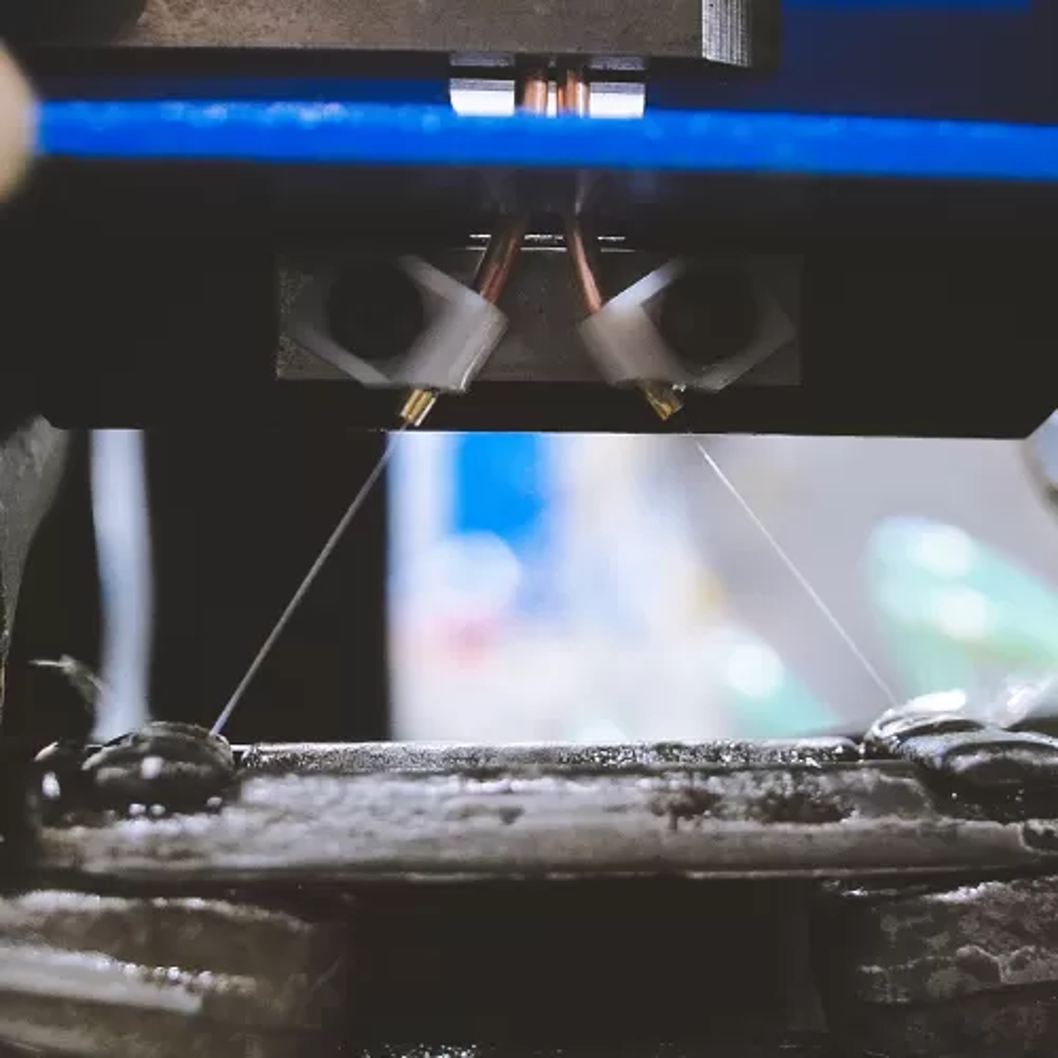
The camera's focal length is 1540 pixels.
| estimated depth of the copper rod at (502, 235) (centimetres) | 24.5 |
